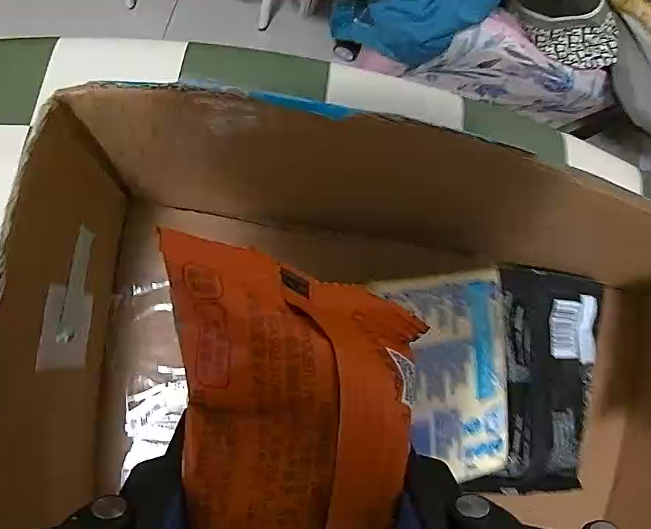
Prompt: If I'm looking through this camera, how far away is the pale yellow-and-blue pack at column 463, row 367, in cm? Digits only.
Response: 17.8

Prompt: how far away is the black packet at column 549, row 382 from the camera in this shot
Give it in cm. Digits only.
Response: 20.9

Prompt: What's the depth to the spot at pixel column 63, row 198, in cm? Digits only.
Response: 12.5

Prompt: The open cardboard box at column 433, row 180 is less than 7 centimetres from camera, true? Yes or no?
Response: No.

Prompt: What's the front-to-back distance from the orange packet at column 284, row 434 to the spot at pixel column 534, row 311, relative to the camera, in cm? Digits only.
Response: 13.0

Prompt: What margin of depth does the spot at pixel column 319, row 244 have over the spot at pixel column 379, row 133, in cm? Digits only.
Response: 9.1

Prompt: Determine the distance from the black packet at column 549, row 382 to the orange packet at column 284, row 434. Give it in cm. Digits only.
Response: 17.8

